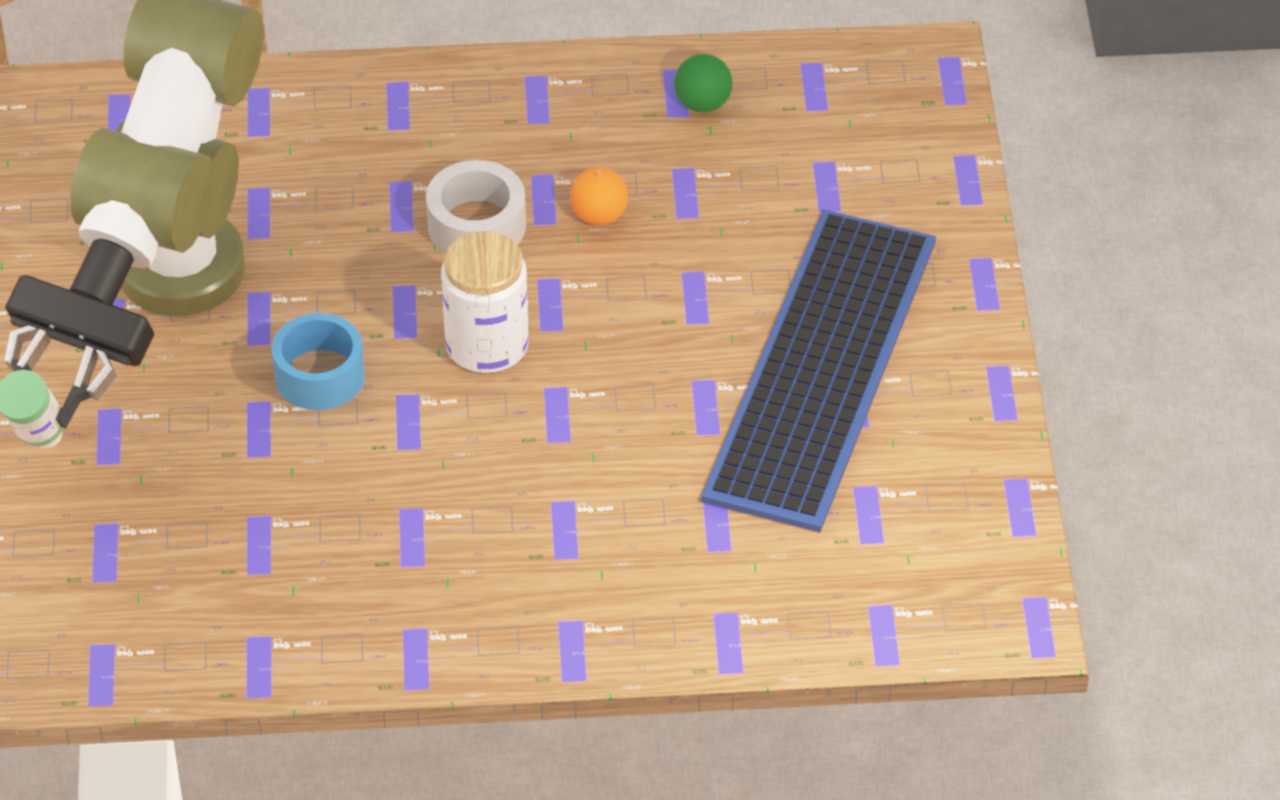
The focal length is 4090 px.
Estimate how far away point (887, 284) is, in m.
4.431
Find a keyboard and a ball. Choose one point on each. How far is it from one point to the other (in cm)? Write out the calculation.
Keyboard: pixel (819, 371), depth ≈ 434.9 cm
Ball: pixel (703, 83), depth ≈ 457.9 cm
Offset in the image plane ≈ 34.6 cm
Depth offset = 457.9 - 434.9 = 23.0 cm
Distance = sqrt(offset in the image plane^2 + depth offset^2) = sqrt(34.6^2 + 23.0^2) = 41.5 cm
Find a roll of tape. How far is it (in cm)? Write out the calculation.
Location: (475, 188)
Edge pixels: (427, 209), (524, 199)
Size in pixels = sqrt((524 - 427)^2 + (209 - 199)^2) = 98 px
Real size ≈ 10.7 cm
Distance from the camera = focal length * real size / size in pixels = 4090 * 10.7 / 98 = 446.6 cm
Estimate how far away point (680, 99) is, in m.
4.604
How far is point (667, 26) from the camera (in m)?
5.931
